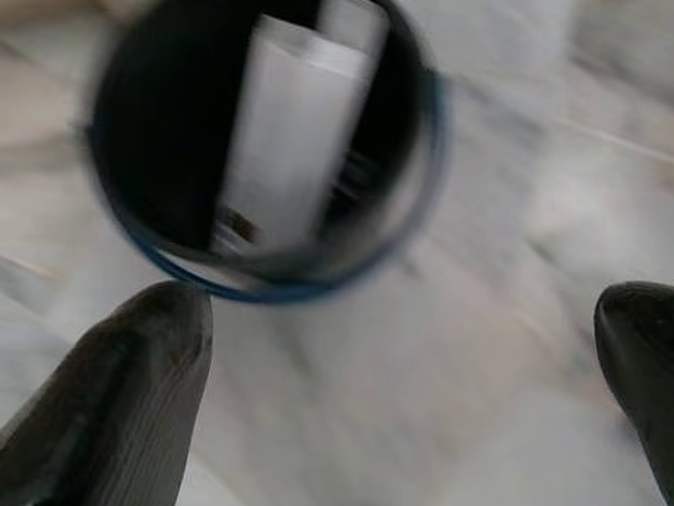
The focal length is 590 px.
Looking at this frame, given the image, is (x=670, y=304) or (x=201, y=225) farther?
(x=201, y=225)

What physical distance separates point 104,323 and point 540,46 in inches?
32.86

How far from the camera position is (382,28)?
1.653 ft

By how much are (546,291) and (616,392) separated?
633 mm

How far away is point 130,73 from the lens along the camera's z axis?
1.632 feet

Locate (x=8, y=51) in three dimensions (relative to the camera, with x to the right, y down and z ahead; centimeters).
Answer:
(-48.1, -29.3, 84.5)

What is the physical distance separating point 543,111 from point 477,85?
0.298 feet

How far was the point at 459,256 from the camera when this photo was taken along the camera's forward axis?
28.12 inches

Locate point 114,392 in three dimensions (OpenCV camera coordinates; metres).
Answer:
(-0.024, 0.015, 0.063)

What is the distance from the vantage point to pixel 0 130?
0.818 meters

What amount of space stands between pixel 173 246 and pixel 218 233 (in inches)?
7.30

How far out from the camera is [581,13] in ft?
2.676

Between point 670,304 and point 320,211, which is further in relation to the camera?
point 320,211

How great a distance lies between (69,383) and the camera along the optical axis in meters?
0.064

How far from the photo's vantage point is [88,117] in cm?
45.9

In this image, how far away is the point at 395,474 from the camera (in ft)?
2.145

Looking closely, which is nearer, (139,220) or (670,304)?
(670,304)

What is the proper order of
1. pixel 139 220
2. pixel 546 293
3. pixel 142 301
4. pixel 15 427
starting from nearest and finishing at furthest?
pixel 15 427, pixel 142 301, pixel 139 220, pixel 546 293

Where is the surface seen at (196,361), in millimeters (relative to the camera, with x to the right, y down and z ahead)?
(-23, 17, 93)

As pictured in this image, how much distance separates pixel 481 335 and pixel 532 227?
0.147 metres

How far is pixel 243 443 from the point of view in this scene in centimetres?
67.1

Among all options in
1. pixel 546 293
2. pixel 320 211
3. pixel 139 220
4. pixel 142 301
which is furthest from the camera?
pixel 546 293

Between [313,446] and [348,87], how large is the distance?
39.5 cm
